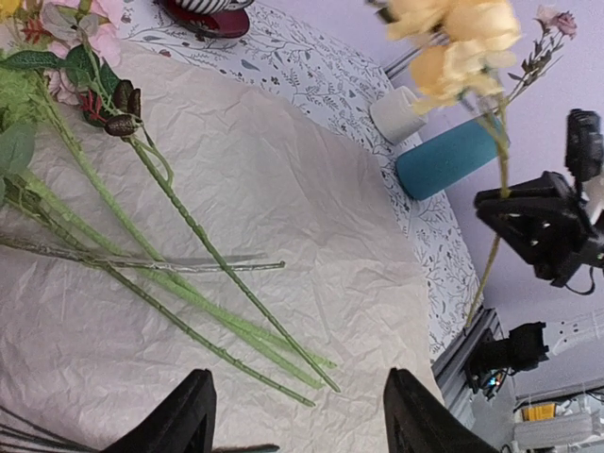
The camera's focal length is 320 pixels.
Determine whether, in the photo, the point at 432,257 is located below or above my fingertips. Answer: The point at 432,257 appears above the fingertips in the photo.
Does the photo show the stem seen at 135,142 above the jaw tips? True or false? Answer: True.
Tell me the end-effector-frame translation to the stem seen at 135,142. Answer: The hand-frame displacement from the fingertips to the stem seen at 135,142 is 12.7cm left, 4.8cm up and 16.3cm forward.
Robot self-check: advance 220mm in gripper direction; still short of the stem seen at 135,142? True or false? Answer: false
